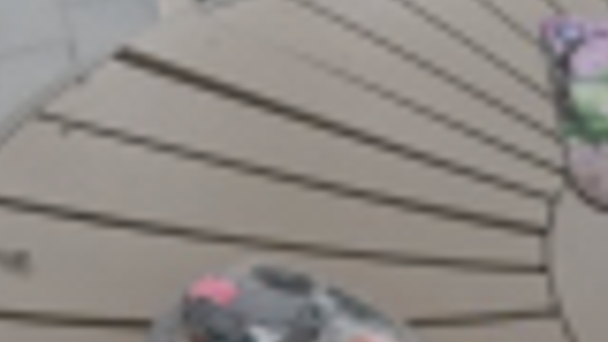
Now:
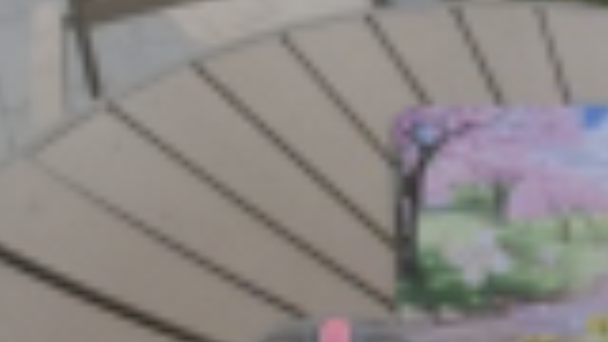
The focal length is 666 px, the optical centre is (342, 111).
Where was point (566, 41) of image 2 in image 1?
out of view
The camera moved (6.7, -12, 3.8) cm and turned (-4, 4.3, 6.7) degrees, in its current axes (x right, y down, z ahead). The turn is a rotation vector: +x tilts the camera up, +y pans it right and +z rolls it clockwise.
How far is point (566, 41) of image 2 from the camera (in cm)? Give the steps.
Same point in image 1: out of view, so can't triangulate
Depth by eye ~ 52.2 cm
